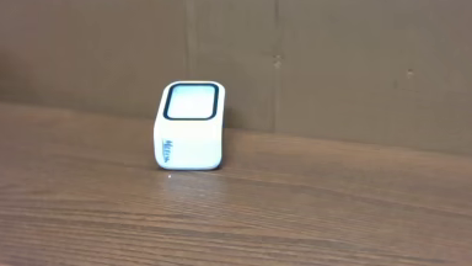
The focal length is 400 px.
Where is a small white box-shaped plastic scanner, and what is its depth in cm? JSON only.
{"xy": [189, 121], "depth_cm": 52.4}
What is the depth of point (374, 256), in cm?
38.2
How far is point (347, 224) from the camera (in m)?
0.428
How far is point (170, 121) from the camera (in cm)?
52.4
